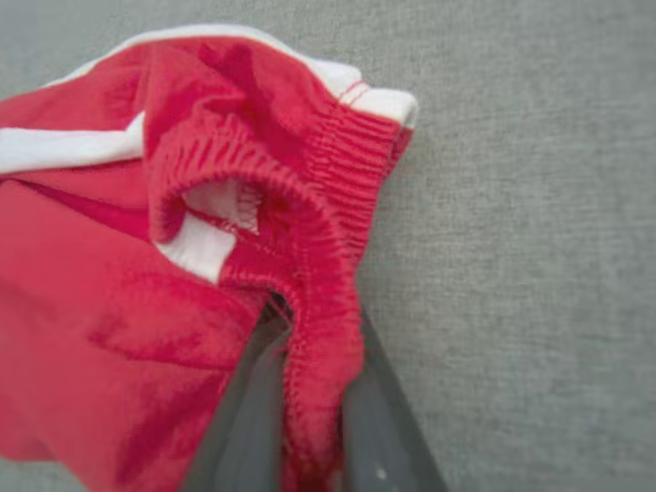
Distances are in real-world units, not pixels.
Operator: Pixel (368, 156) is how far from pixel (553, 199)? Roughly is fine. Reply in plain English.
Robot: Measured point to point, pixel (553, 199) and pixel (368, 156) are 5 cm apart.
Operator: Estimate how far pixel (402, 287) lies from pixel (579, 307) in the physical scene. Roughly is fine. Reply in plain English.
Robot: Pixel (402, 287) lies at a distance from pixel (579, 307) of about 4 cm.
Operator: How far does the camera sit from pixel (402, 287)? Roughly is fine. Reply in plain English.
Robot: Pixel (402, 287) sits 9 cm from the camera.
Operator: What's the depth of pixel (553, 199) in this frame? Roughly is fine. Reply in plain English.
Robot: The camera is separated from pixel (553, 199) by 9 cm.
